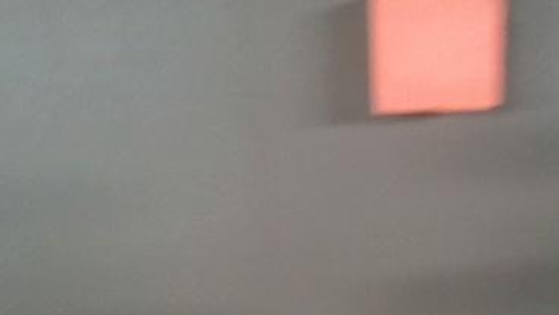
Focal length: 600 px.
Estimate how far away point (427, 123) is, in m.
0.355
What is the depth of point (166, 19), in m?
0.337
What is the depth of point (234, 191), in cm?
36.4
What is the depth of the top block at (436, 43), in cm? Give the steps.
True size: about 6.5 cm
Edges: (371, 45), (504, 42)
Apparent size = sqrt((504 - 371)^2 + (45 - 42)^2) = 133 px
Depth = focal length * true size / apparent size = 600 * 6.5 / 133 = 29.3 cm
